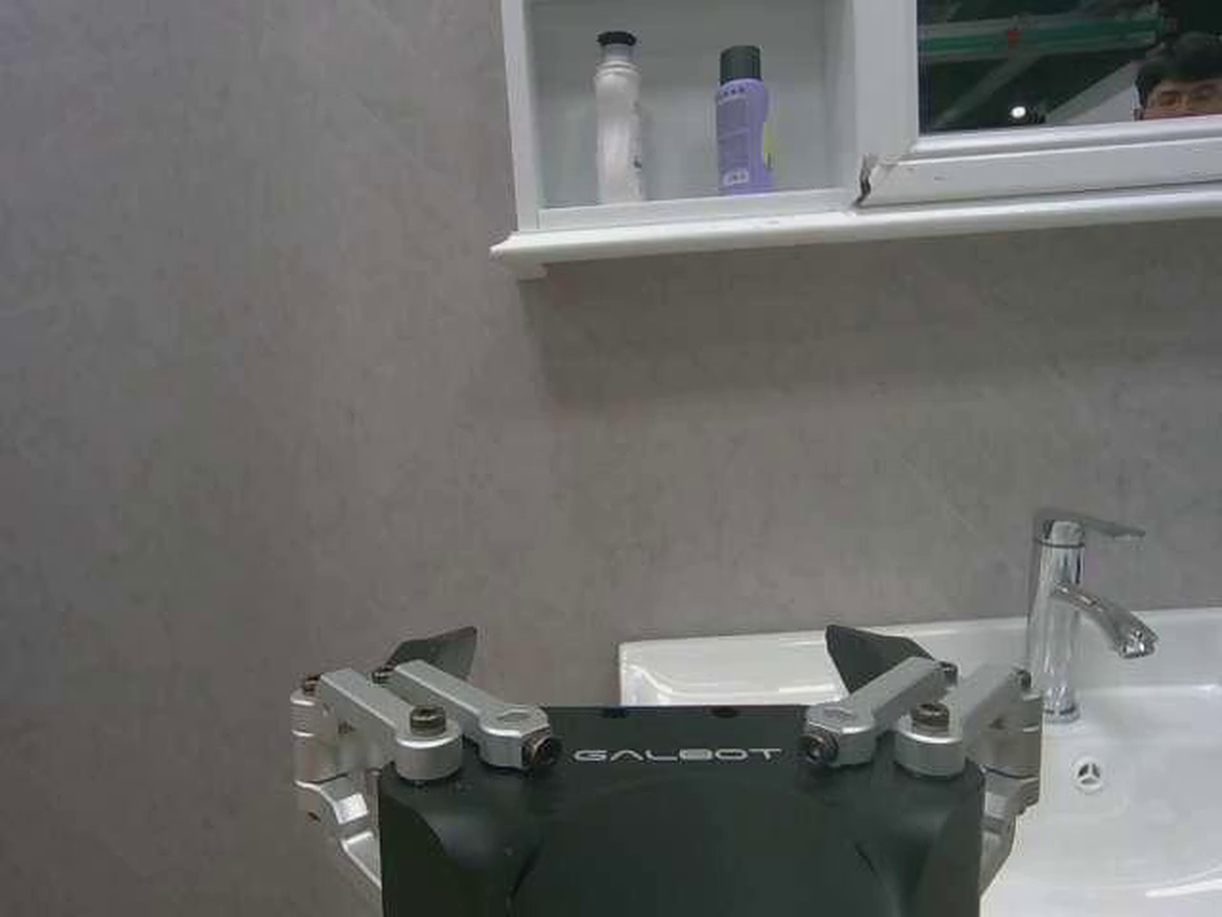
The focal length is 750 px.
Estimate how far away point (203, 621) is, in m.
0.760
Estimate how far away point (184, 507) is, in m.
0.746
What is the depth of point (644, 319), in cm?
70.9
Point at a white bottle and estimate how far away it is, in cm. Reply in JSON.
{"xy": [617, 77], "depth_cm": 61.6}
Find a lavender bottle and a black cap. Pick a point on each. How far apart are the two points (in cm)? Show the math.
Lavender bottle: pixel (745, 134), depth ≈ 60.2 cm
Black cap: pixel (745, 58), depth ≈ 60.3 cm
Difference across the image ≈ 6.3 cm
Depth difference = 60.3 - 60.2 = 0.1 cm
Distance = √(difference across the image² + depth difference²) = √(6.3² + 0.1²) = 6.3 cm
